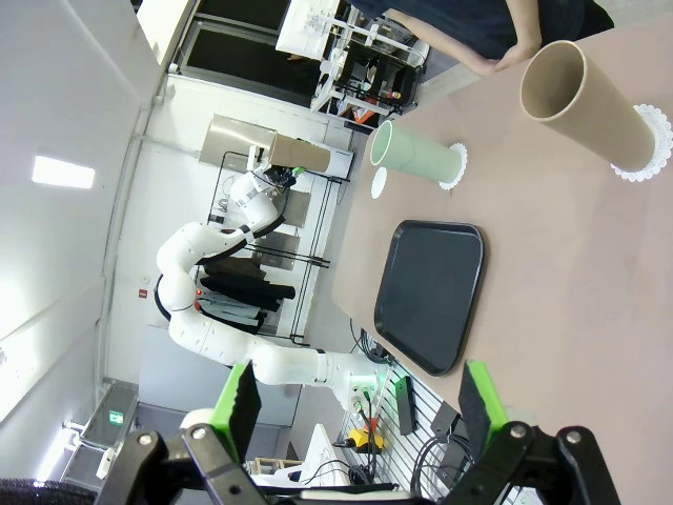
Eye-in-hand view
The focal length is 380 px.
> Say the depth of point (379, 364). Use centimeters. Answer in a sentence.
The camera is 110 cm from point (379, 364).
> Quick one: point (39, 235) or point (66, 364), which is farther out from the camera? Answer in a sentence.
Point (66, 364) is deeper.
> How far off is point (67, 195) from point (598, 471) in centimeters? Tell me briefly.
359 cm or so.
> Nearer to camera: point (67, 195), or point (598, 471)? Tell me briefly.
Closer: point (598, 471)
> How far into the scene is point (99, 328), counting from the camera in centimeters? Tell me briefly.
Approximately 394 cm.
> Next, the distance between point (379, 364) and point (532, 268). Use centimeters. Tell me briefly.
Straight line: 71 cm.
> Check: point (532, 268) nearer than 90 cm to camera? (yes/no)
yes
